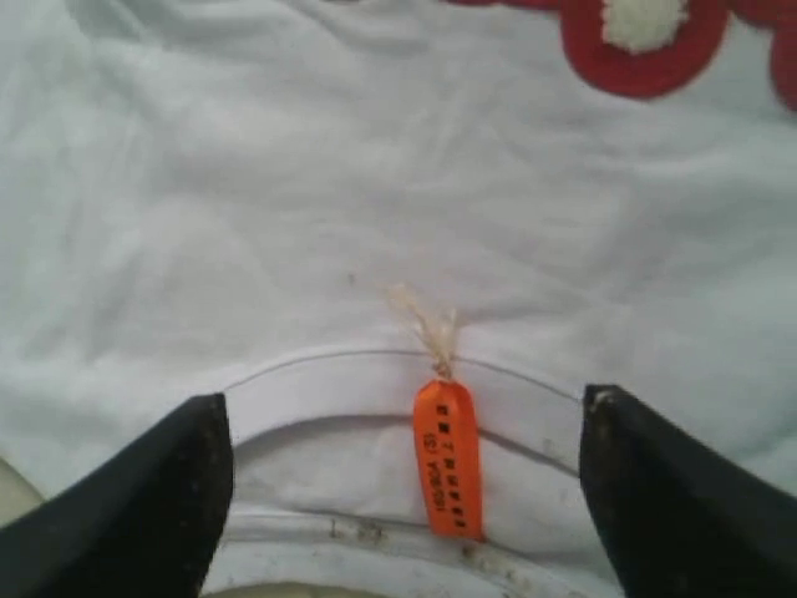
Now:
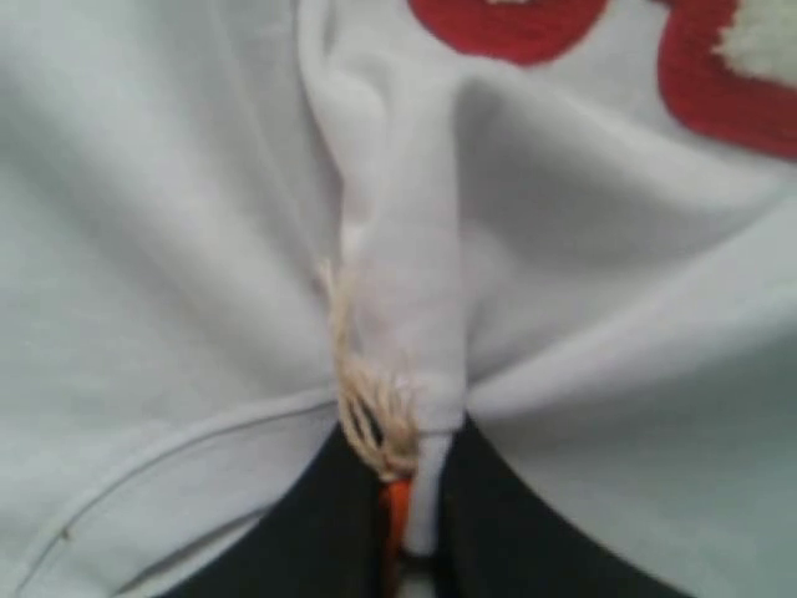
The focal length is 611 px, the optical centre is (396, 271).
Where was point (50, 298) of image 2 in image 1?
[250, 279]
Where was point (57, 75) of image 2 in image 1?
[258, 147]
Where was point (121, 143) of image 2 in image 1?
[291, 184]
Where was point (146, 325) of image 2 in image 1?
[303, 296]
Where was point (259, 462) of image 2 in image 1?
[369, 382]
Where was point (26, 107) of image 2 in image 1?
[241, 166]
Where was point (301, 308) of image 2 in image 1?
[396, 282]
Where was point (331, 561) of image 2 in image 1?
on the gripper
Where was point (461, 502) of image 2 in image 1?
on the gripper
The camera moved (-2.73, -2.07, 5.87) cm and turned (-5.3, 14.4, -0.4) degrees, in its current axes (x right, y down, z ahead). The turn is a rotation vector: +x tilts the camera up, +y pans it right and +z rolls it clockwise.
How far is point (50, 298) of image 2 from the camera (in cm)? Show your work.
Match in image 1: (250, 279)
Lens distortion: small
With the camera's turn undone = (250, 279) rotated by (5.3, -14.4, 0.4) degrees = (73, 218)
Shift in y = 218 - 298 = -80 px
Pixels from centre = 218 - 271 = -53 px
Depth = (focal length * move down - pixels from centre * move ahead) / shift = (611 * (-2.07) - (-53) * 5.87) / (-80) = (-1264.77 - (-311.11)) / (-80) = -953.66 / (-80) = 11.9 cm
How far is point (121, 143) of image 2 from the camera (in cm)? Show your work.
Match in image 1: (291, 184)
Lens distortion: small
With the camera's turn undone = (291, 184) rotated by (5.3, -14.4, 0.4) degrees = (119, 114)
Shift in y = 114 - 143 = -29 px
Pixels from centre = 114 - 271 = -157 px
Depth = (focal length * move down - pixels from centre * move ahead) / shift = (611 * (-2.07) - (-157) * 5.87) / (-29) = (-1264.77 - (-921.59)) / (-29) = -343.18 / (-29) = 11.8 cm
